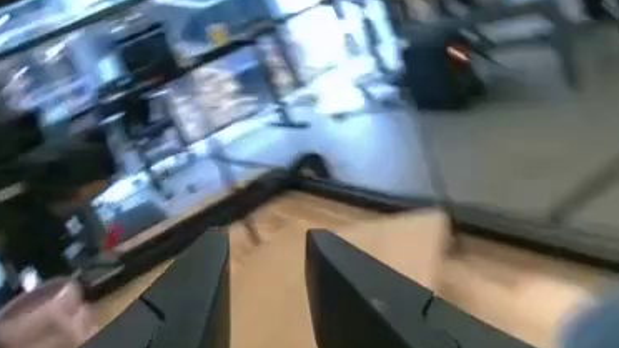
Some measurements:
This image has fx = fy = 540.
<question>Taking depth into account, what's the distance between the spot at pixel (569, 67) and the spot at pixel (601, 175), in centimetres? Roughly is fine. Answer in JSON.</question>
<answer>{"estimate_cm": 122}</answer>
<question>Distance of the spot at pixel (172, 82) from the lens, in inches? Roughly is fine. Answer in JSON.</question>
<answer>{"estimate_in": 173}</answer>
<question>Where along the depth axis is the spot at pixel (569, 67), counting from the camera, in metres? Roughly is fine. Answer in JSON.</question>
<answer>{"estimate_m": 3.37}</answer>
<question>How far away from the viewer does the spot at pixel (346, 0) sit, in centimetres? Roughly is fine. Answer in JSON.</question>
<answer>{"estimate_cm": 452}</answer>
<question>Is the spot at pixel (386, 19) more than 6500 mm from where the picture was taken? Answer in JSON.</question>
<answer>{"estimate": false}</answer>
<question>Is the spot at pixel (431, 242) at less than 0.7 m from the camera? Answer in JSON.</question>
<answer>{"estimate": true}</answer>
